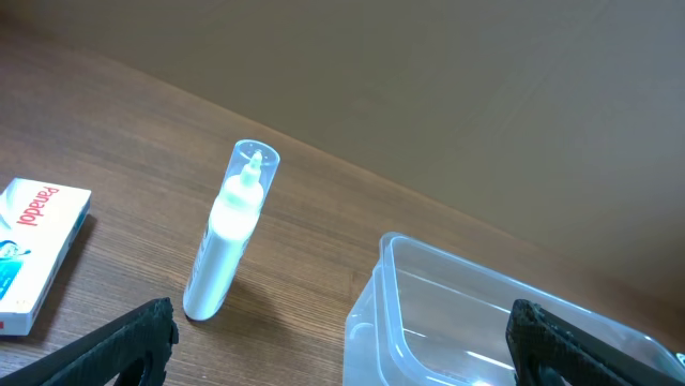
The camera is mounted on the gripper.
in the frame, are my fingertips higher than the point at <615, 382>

Yes.

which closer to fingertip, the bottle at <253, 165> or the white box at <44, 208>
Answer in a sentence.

Considering the bottle at <253, 165> and the white box at <44, 208>, the one nearest the gripper tips turns out to be the bottle.

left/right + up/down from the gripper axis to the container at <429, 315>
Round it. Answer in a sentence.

To line the gripper up with the container at <429, 315> in its own frame, it should move 8 cm right and 16 cm down.

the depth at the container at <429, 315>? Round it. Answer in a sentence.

The camera sees the container at <429, 315> at a depth of 31 cm.

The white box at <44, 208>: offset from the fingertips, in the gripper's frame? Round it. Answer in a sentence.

The fingertips will meet the white box at <44, 208> after a gripper-frame move of 22 cm left, 5 cm down and 15 cm forward.

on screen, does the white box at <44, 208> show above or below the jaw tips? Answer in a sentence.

In the photo, the white box at <44, 208> is above the jaw tips.

